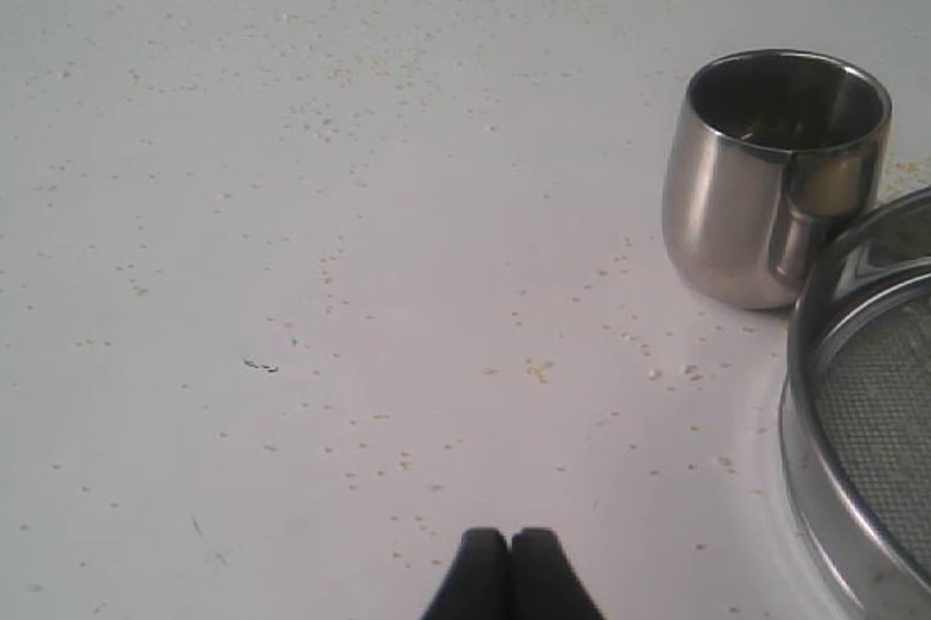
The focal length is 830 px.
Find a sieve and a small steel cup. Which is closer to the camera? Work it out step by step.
Sieve: at (909, 406), depth ≈ 29.1 cm
Small steel cup: at (781, 134), depth ≈ 32.2 cm
Depths: 29.1 < 32.2
Closer to the camera: sieve
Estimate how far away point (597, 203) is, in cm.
38.8
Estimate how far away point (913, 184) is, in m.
0.379
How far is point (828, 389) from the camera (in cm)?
29.9
